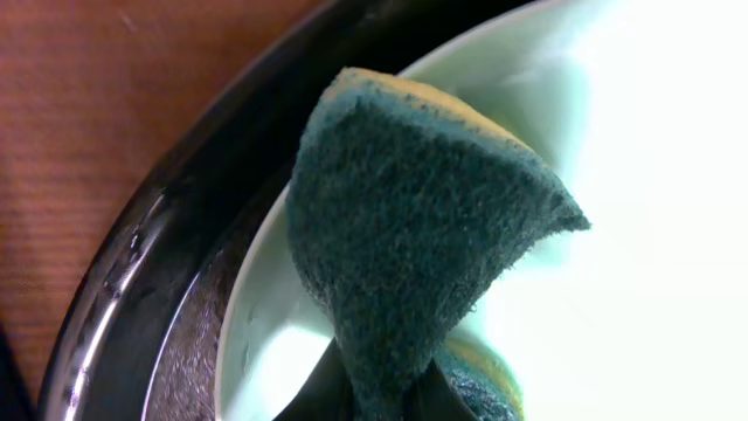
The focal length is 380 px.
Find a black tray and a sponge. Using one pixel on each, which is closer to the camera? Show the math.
Black tray: pixel (131, 367), depth ≈ 9.8 cm
Sponge: pixel (424, 200), depth ≈ 7.4 cm
Compare the depths: 7.4 < 9.8
Closer: sponge
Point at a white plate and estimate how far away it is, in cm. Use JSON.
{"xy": [605, 77], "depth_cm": 8.5}
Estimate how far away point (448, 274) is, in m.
0.08
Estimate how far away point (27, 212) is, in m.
0.09
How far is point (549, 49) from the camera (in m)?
0.08
